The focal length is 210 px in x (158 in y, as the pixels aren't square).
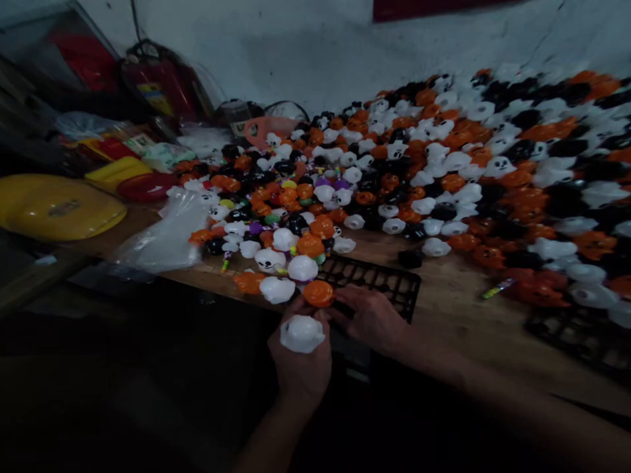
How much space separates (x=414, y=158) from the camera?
40.9 centimetres

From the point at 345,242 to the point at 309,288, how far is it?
6.49 inches

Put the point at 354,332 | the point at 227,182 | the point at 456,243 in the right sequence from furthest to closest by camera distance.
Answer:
the point at 227,182, the point at 456,243, the point at 354,332

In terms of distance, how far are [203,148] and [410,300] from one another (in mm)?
889

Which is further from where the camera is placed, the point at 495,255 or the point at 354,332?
the point at 495,255

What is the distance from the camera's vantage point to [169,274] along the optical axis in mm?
395

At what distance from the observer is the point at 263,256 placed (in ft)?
0.857

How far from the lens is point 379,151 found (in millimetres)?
420

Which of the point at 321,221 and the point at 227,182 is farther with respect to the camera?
the point at 227,182

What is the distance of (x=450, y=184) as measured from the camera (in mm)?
370

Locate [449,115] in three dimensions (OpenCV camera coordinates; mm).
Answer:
(258, -309, 395)

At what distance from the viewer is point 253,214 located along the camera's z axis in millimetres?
446

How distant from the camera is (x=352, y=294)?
25.8 centimetres

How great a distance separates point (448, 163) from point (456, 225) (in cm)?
14.8

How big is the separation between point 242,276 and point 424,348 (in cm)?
22.4

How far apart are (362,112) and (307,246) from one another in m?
0.540

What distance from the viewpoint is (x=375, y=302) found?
0.238 m

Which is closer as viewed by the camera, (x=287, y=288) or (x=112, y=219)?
(x=287, y=288)

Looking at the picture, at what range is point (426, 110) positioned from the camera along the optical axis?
16.38 inches

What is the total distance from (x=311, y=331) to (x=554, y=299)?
1.043 ft

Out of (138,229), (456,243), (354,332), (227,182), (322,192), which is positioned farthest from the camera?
(138,229)

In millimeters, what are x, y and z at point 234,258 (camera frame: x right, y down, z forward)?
(-158, 58, 404)

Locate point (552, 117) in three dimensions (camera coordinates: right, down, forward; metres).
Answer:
(0.394, -0.263, 0.339)
